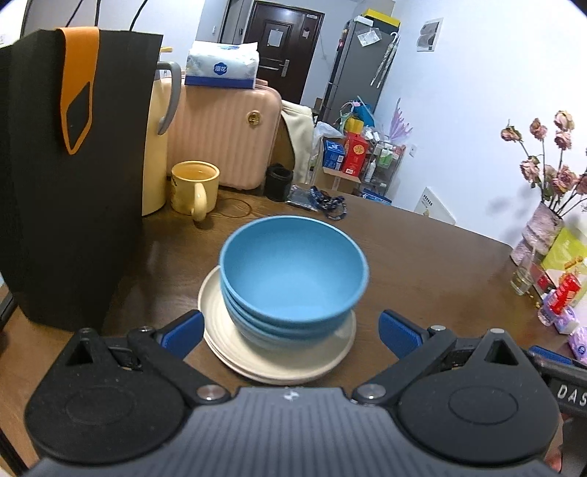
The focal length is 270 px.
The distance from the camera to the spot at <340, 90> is 274.4 cm.
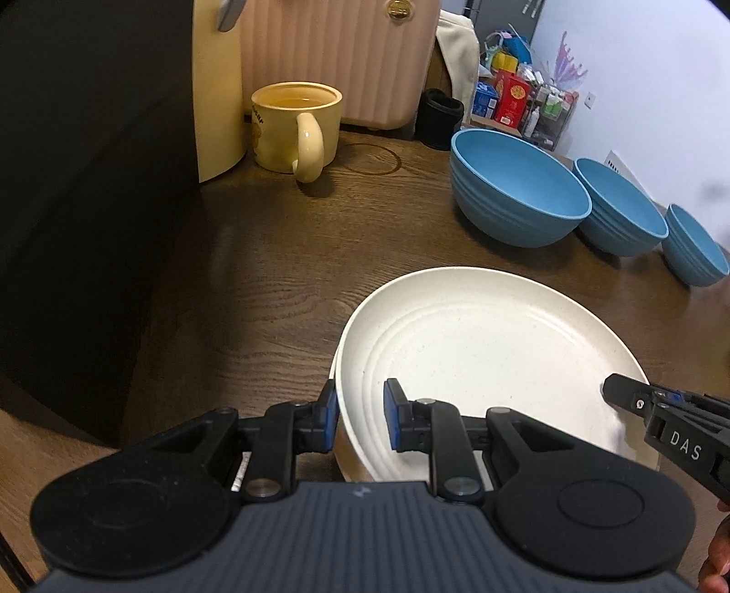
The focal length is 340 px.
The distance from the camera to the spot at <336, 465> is 18.0 cm.
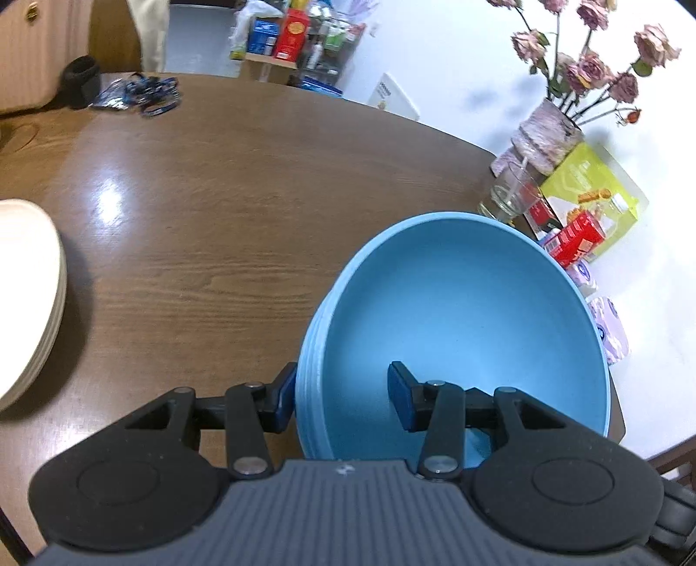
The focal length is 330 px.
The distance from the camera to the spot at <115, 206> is 27.0 cm.
